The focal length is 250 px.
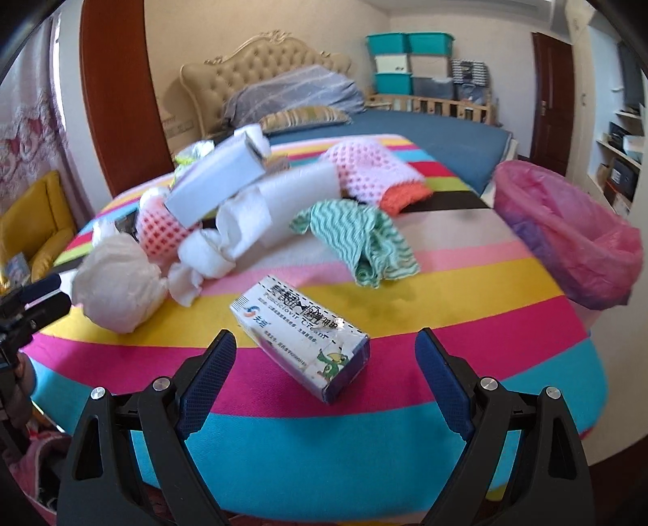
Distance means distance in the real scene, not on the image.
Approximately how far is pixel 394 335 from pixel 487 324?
0.06 meters

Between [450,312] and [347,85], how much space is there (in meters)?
2.35

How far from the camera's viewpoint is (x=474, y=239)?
0.19m

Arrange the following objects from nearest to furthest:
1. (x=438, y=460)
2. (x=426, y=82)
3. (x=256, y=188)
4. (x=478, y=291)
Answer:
(x=438, y=460) → (x=478, y=291) → (x=256, y=188) → (x=426, y=82)

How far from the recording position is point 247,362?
131mm

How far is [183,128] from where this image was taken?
61.94 inches

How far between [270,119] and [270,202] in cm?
143.8

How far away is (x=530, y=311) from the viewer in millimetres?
127

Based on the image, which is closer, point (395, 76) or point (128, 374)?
point (128, 374)

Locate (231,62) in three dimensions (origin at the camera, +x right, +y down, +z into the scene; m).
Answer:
(-0.822, -1.768, 1.491)

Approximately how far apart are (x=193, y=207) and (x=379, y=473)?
0.720ft

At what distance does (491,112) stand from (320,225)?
3.37 metres

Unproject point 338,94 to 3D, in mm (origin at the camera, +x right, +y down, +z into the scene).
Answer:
(104, -1484, 1773)

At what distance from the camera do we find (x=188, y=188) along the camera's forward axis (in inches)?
6.78

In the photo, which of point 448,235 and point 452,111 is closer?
point 448,235

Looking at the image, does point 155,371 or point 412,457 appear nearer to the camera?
point 412,457

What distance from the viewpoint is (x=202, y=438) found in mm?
96

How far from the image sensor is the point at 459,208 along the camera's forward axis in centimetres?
23.0

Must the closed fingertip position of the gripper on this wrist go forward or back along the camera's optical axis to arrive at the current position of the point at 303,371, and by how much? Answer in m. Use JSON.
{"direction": "back", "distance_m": 0.029}

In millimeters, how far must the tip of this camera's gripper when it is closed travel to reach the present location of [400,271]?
60

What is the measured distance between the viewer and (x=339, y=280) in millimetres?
172

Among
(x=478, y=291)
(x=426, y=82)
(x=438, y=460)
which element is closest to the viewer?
(x=438, y=460)

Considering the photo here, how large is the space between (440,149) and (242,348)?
990mm

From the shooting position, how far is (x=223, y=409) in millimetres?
109

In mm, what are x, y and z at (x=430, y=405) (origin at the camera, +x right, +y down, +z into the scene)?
(50, 67, 100)

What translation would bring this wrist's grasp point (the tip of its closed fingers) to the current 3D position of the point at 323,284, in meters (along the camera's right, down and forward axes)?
(-0.003, -0.025, 0.041)

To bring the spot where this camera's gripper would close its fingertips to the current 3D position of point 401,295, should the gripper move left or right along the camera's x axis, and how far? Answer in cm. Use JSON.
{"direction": "right", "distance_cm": 4.7}
